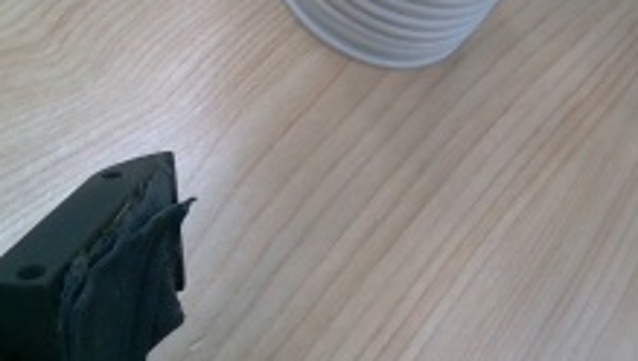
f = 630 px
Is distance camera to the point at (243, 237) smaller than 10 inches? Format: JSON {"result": true}
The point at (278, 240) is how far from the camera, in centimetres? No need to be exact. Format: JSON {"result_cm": 16}
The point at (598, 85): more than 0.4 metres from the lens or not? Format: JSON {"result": false}
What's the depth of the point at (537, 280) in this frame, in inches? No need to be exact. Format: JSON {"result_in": 7}
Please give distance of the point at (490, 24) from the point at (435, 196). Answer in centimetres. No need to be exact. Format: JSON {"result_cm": 7}
